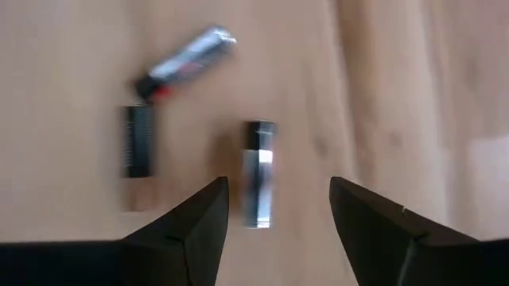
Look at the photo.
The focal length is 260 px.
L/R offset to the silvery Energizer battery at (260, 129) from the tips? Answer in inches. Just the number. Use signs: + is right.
-0.4
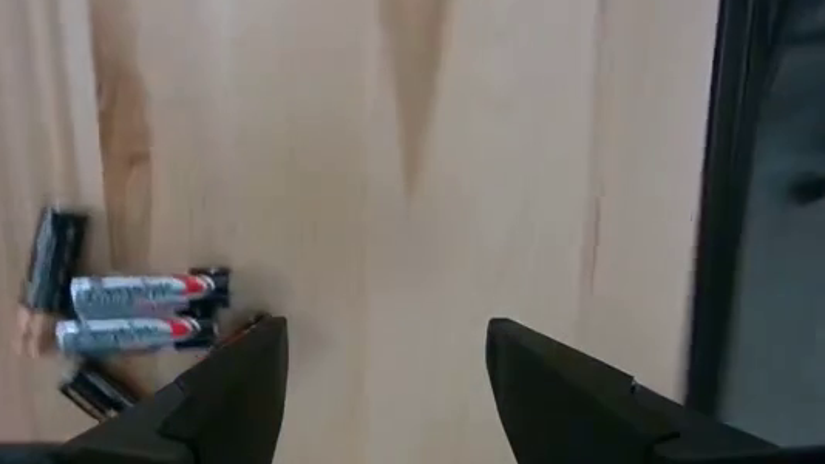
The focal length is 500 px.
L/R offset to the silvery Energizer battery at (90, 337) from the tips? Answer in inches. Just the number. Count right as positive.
-3.9
